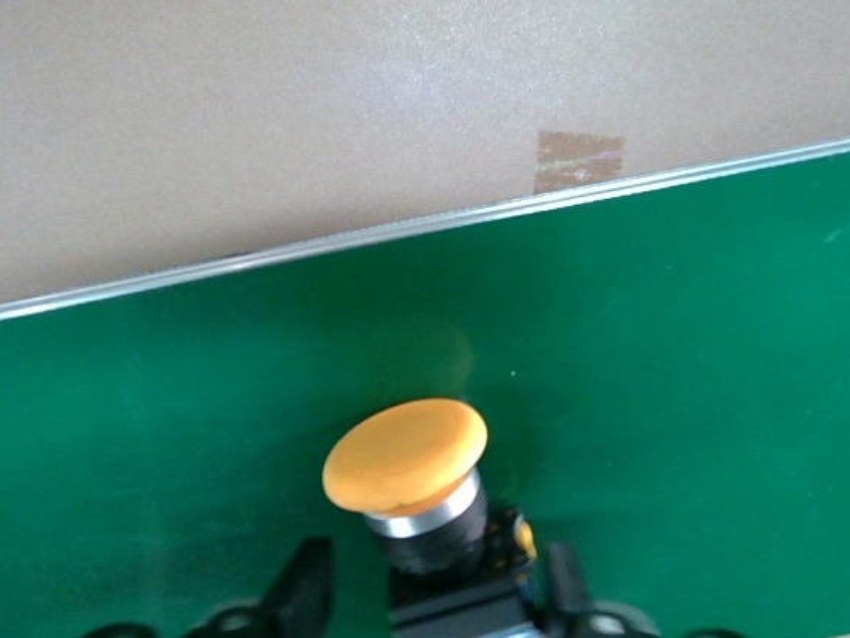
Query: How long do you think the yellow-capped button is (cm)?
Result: 4.0 cm
